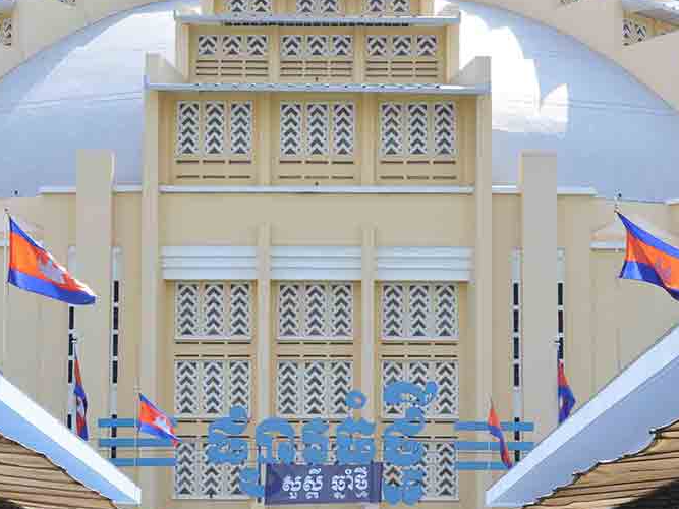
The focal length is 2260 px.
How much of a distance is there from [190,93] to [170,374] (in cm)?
501

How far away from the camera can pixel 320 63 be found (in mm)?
41095

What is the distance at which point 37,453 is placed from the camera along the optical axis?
12.5 meters

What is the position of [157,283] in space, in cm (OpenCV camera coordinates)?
(-318, 50, 3941)

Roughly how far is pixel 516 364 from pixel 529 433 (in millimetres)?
1250

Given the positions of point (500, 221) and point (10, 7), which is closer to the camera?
point (500, 221)

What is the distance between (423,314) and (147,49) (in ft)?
41.8

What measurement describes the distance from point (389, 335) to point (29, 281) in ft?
50.4

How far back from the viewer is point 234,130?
133 ft

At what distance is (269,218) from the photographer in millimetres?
39713

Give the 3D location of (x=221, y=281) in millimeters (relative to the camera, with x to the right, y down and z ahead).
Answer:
(-2079, 474, 39766)

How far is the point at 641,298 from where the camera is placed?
134ft

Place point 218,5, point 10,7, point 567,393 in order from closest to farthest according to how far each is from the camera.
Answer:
point 567,393, point 218,5, point 10,7

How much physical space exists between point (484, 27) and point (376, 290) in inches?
531

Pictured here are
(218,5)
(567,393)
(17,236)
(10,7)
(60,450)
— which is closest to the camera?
(60,450)

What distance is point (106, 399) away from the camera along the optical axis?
39.2 m

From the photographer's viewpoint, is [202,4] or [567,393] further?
[202,4]

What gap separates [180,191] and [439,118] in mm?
4817

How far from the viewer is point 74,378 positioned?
36492 mm

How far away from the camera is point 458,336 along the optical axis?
39755 millimetres

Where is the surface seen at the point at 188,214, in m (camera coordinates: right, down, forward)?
(-2.66, -0.71, 39.91)

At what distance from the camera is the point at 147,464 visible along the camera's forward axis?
38516mm

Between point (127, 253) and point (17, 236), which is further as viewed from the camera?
point (127, 253)
